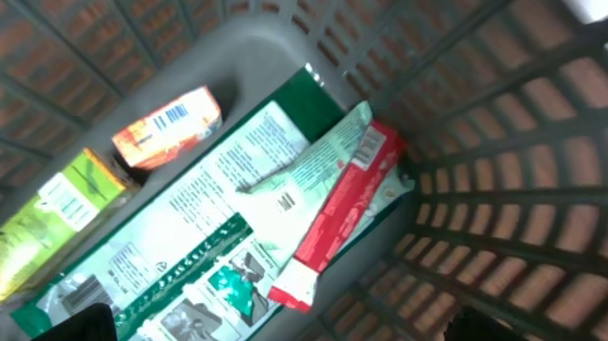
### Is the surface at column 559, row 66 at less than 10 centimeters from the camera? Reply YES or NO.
NO.

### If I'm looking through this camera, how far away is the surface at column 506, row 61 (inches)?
Depth: 8.0 inches.

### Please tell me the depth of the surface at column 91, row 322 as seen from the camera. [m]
I'd say 0.081 meters.

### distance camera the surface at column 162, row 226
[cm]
Approximately 30.9 centimeters.

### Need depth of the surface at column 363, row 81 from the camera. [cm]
Approximately 31.7 centimeters.

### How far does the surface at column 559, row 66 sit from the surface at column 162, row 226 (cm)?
Best guess: 26.7 centimeters.

